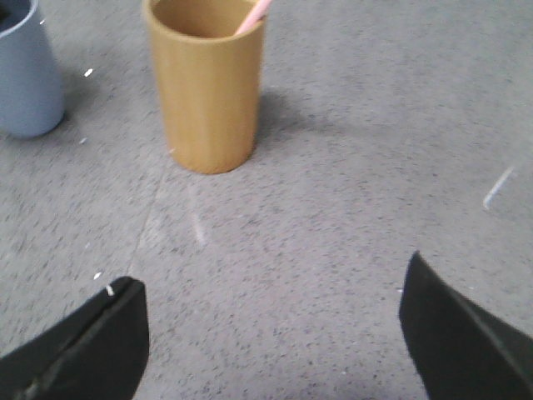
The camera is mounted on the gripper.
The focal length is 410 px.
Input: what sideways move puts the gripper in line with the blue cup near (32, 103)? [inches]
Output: Left by 7.6 inches.
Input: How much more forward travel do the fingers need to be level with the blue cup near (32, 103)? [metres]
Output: ~0.241 metres.
